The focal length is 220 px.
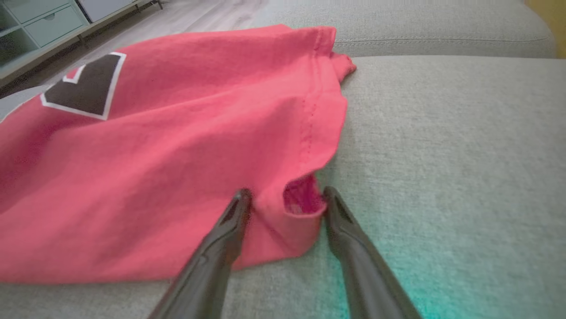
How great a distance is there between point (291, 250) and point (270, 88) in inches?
4.15

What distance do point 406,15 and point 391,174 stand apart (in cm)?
37.5

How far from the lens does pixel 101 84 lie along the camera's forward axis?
0.129m

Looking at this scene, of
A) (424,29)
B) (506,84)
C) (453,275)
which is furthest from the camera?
(424,29)

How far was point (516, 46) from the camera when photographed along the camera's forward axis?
0.313m

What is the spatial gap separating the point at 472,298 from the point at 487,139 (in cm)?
9.9

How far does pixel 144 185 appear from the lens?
10.2cm

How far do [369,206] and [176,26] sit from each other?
88.59 inches

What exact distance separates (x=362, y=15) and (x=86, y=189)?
0.446m

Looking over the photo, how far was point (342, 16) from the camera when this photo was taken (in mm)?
372

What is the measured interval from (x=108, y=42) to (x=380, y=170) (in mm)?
2506

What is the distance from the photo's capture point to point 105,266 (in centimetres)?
9.7

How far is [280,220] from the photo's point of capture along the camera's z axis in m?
0.087

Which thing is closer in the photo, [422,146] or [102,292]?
[102,292]

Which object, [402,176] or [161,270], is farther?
[402,176]

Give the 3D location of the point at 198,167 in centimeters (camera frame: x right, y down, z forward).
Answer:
(-4.0, -0.5, 10.4)

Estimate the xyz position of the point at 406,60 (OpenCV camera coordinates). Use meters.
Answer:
(0.127, -0.121, 0.221)

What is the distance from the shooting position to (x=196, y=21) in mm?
1726

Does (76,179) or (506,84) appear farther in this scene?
(506,84)

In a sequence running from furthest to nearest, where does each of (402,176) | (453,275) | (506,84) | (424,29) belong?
1. (424,29)
2. (506,84)
3. (402,176)
4. (453,275)

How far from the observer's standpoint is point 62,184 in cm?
11.8

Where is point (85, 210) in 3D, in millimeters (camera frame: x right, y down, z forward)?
(-96, 16, 103)

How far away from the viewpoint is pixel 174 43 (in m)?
0.143
